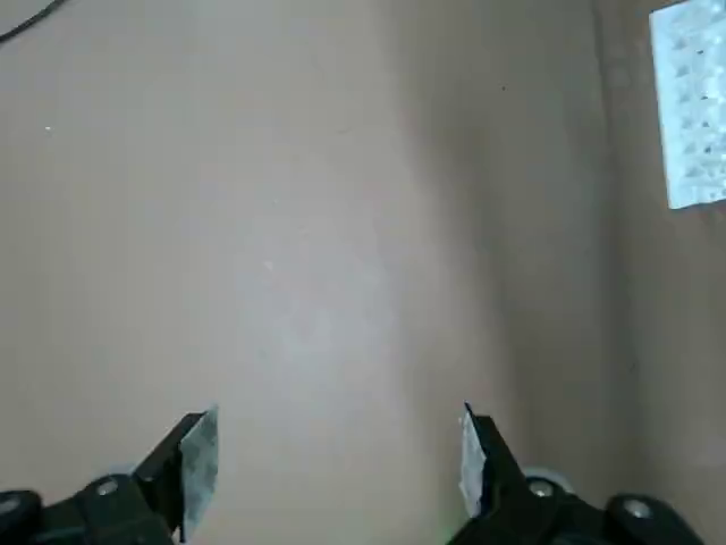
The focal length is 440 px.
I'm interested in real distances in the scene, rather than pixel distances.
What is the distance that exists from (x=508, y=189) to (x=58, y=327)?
0.61 m

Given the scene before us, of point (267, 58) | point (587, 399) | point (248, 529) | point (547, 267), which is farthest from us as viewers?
point (248, 529)

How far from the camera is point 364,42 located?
19.35 inches

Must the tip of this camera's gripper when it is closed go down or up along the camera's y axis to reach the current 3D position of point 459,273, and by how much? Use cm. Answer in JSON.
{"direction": "up", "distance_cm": 5.8}

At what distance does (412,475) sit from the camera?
62.3 centimetres

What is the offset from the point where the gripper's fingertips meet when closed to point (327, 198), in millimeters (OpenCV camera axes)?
(-37, -148, 378)

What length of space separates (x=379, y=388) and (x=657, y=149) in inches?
17.59

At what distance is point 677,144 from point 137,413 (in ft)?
2.52

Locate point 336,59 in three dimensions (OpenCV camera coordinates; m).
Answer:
(-0.033, -0.248, 0.496)

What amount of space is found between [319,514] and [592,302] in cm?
48.4

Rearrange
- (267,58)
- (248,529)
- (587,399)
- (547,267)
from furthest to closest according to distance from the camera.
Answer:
(248,529) > (587,399) > (547,267) > (267,58)

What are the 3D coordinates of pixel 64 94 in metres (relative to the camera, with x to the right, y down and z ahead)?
(-0.354, -0.216, 0.513)

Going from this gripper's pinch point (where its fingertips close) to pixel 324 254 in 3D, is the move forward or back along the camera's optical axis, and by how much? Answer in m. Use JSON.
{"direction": "forward", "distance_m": 0.394}

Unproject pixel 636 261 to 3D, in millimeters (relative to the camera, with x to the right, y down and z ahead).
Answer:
(336, -21, 541)

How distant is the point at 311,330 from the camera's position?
0.57 m

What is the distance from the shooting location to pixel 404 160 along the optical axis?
521 mm

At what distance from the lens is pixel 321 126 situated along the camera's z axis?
514 millimetres

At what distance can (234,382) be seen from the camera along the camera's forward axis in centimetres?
59.6

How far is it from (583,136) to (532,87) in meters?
0.08

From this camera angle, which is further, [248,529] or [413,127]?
[248,529]

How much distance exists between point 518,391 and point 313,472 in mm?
309

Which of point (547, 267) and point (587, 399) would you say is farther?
point (587, 399)

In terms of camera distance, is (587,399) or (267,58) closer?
(267,58)

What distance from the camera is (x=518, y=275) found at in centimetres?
54.9

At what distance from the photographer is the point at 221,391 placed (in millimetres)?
599

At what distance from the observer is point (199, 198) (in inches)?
21.18

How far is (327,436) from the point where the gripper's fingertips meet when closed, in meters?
0.49
